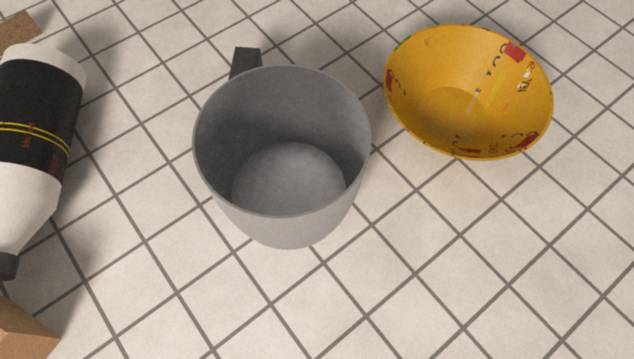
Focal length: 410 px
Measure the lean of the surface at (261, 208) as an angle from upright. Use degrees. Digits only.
90
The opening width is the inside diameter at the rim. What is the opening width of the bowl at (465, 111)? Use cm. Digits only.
13
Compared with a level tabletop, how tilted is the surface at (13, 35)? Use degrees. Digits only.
90
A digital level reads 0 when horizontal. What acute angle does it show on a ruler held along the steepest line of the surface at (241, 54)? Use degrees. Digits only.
0
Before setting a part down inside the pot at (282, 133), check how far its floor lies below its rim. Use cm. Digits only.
8
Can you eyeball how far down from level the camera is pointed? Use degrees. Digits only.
65
